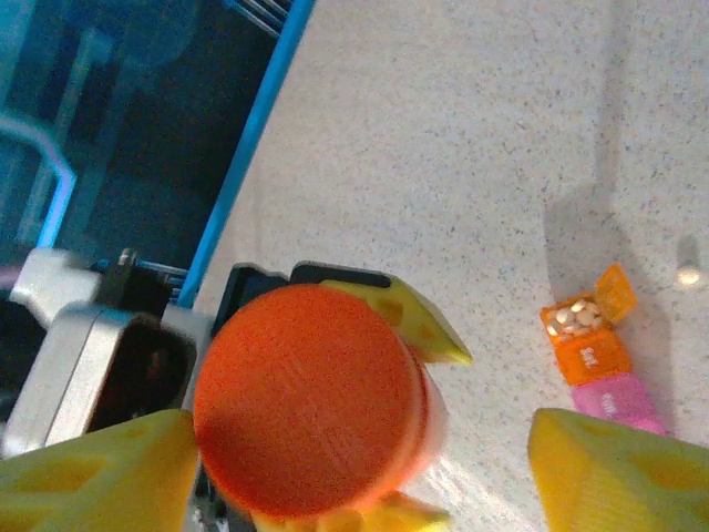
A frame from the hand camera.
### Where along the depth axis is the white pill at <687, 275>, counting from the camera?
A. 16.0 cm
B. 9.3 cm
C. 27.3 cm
C. 27.3 cm

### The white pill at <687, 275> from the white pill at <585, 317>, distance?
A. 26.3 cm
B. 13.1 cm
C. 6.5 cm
C. 6.5 cm

